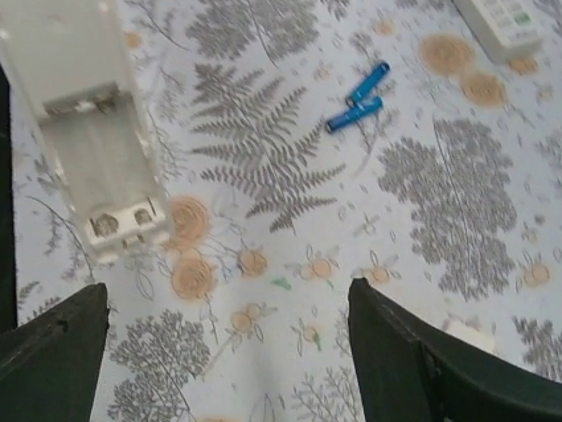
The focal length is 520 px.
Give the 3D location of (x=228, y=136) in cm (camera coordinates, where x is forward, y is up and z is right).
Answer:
(37.6, 5.3, -3.9)

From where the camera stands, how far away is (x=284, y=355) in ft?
1.003

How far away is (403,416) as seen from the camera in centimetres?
10.2

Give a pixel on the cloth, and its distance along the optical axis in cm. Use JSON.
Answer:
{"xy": [228, 369], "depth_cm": 30.2}

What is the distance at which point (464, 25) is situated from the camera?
0.421m

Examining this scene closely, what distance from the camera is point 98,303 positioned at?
5.18 inches

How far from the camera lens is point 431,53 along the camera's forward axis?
408 millimetres

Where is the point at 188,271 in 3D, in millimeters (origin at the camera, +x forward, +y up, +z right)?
(329, -39, -60)

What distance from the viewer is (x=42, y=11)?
0.354ft

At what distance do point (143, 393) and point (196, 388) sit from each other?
0.103ft

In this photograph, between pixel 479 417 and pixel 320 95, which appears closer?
pixel 479 417

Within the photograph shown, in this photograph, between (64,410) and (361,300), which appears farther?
(361,300)

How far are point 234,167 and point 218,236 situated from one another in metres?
0.053

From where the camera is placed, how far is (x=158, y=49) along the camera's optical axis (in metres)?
0.414

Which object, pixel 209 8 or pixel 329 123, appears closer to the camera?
pixel 329 123

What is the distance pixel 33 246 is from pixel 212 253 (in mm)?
123

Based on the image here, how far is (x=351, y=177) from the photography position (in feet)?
1.180

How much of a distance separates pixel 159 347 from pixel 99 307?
0.185 meters
